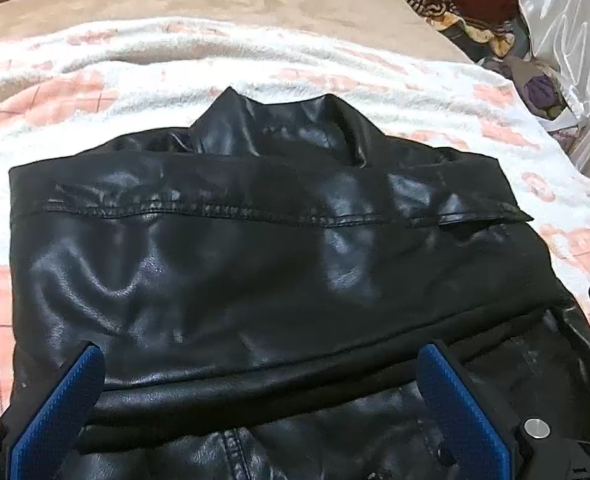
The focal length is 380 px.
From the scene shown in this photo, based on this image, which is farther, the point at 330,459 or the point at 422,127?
the point at 422,127

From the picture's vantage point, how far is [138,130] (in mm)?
323

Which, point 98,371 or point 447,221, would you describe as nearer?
point 98,371

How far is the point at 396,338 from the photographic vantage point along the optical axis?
0.691 ft

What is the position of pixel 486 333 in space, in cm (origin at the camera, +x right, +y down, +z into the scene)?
(14.3, 6.7, 25.2)

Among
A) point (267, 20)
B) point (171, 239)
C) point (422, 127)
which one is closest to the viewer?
point (171, 239)

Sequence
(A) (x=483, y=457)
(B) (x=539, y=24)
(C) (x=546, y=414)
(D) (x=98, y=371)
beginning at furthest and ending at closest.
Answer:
(B) (x=539, y=24)
(C) (x=546, y=414)
(D) (x=98, y=371)
(A) (x=483, y=457)

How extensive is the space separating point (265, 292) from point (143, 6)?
627mm

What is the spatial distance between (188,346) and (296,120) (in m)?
0.274

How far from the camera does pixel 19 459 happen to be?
0.173 feet

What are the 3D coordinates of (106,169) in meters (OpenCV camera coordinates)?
(-0.123, -0.047, 0.228)

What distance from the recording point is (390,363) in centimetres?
20.9

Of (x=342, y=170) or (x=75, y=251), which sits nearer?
(x=75, y=251)

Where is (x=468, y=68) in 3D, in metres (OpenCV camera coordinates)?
(0.379, -0.363, 0.703)

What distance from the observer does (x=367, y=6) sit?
928mm

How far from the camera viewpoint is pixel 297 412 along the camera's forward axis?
0.634ft

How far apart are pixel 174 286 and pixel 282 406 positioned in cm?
8.4

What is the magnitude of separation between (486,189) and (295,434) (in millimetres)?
285

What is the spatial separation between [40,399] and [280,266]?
16.3 cm

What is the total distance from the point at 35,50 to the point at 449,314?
21.34 inches

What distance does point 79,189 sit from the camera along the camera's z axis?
8.44 inches

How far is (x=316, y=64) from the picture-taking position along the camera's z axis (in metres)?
0.505

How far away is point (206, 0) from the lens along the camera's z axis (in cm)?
64.6
